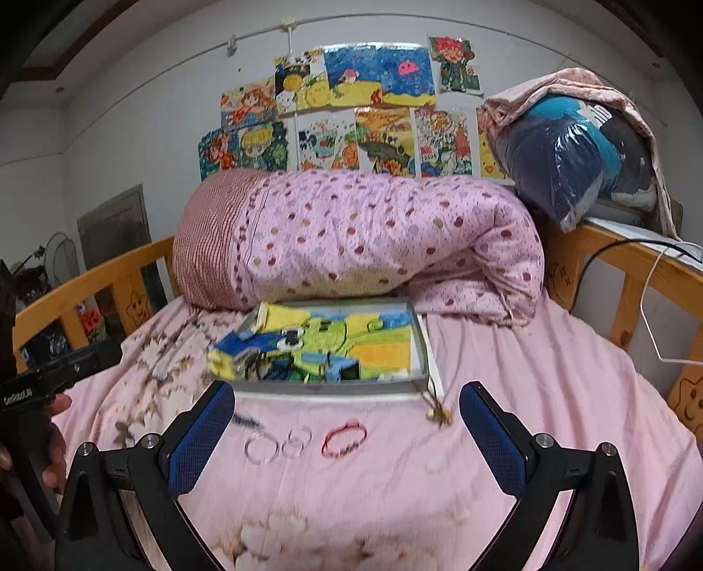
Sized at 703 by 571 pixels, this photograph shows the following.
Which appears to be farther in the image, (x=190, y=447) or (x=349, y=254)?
(x=349, y=254)

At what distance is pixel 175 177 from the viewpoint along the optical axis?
1.143 metres

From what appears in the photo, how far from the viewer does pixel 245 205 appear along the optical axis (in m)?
0.620

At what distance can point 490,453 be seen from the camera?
0.075 m

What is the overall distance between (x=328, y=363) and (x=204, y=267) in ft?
1.343

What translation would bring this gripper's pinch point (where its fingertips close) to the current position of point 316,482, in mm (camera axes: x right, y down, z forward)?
(-34, 159, 122)

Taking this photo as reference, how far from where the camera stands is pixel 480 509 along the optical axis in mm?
182

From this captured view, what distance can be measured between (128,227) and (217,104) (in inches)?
37.25

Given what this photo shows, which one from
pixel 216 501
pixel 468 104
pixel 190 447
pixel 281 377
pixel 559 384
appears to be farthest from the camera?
pixel 468 104

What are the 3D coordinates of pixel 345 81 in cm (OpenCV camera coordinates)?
(-0.4, -102.9, 92.4)

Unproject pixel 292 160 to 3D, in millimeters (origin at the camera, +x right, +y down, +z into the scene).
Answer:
(-251, -676, 1108)

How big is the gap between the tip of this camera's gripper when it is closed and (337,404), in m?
0.257

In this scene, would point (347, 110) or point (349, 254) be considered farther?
point (347, 110)

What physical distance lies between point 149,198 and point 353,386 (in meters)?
1.622

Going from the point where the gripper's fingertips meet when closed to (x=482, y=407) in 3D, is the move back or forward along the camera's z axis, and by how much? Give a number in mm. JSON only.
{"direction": "back", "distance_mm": 44}

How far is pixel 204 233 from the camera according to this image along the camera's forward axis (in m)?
0.612

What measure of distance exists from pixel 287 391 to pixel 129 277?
0.565 meters

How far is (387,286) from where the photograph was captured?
544 mm

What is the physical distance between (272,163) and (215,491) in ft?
4.162

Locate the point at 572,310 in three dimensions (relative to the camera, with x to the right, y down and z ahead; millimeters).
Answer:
(461, 10, 407)

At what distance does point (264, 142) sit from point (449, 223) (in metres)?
1.053

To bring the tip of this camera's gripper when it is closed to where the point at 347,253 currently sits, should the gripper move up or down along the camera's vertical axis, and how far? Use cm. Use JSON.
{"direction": "up", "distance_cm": 13.7}

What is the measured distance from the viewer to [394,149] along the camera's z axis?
106.4 cm

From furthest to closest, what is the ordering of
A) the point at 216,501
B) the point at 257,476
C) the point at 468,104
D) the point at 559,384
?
the point at 468,104 → the point at 559,384 → the point at 257,476 → the point at 216,501

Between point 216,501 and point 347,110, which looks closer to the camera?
point 216,501

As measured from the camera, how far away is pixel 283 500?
0.751 ft

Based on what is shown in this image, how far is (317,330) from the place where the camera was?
0.549 meters
